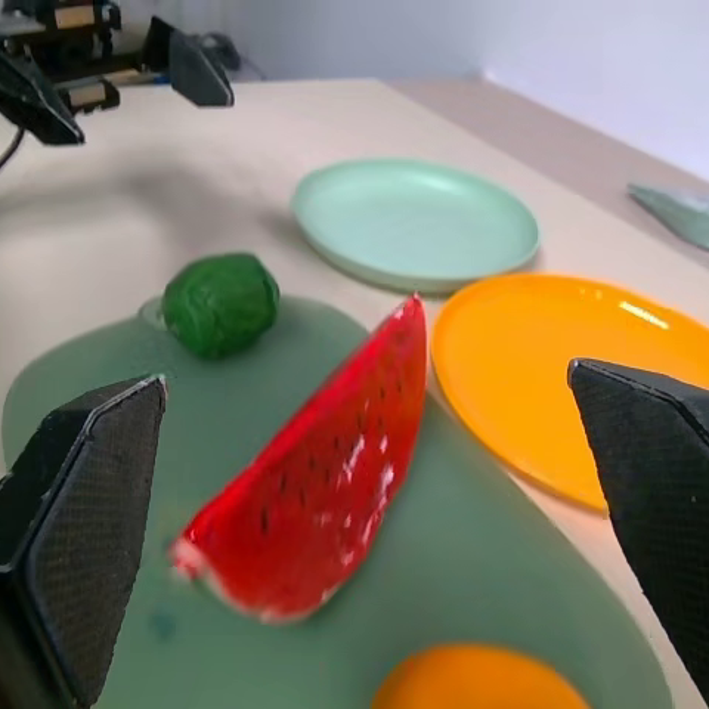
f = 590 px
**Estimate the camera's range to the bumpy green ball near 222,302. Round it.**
roughly 31 cm

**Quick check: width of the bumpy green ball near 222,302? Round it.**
roughly 6 cm

